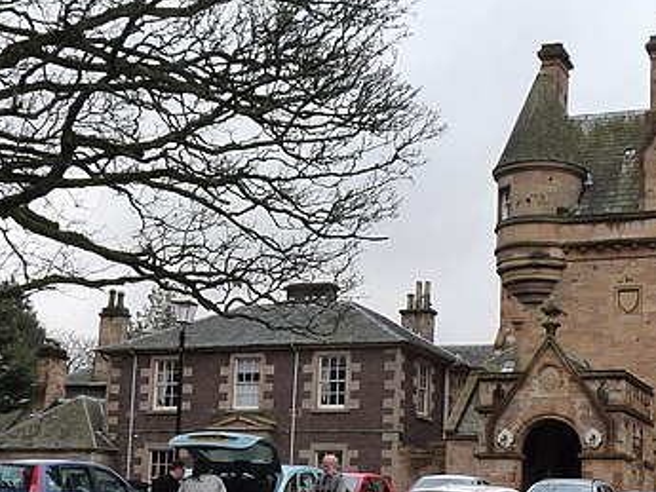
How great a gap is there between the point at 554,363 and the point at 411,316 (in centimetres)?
1862

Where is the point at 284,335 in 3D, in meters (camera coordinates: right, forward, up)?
(-1.48, 43.51, -3.06)

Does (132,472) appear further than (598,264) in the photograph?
Yes

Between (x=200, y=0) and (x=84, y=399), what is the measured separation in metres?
33.4

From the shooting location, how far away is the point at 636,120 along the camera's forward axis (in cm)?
3916

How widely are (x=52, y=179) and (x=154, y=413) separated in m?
31.3

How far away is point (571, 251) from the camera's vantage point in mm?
36555

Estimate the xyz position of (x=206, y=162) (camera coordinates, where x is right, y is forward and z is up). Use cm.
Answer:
(-160, 1696, 111)

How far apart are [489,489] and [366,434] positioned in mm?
23924

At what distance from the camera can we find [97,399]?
49.4m

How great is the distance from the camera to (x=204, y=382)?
147 ft

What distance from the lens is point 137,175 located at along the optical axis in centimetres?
1640

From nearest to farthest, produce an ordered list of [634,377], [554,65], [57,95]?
[57,95] → [634,377] → [554,65]

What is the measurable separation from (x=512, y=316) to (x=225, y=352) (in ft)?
38.5

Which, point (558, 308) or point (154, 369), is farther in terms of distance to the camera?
point (154, 369)

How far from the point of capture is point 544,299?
36.7 metres

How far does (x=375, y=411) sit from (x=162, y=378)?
8.18m

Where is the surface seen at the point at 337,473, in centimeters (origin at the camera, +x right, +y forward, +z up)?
(15, 1933, -349)

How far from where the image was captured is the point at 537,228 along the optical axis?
3648cm

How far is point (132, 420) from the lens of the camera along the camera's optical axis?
1785 inches

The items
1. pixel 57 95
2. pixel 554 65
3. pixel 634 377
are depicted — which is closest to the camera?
pixel 57 95

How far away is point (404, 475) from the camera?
41348mm

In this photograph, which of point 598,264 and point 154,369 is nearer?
point 598,264
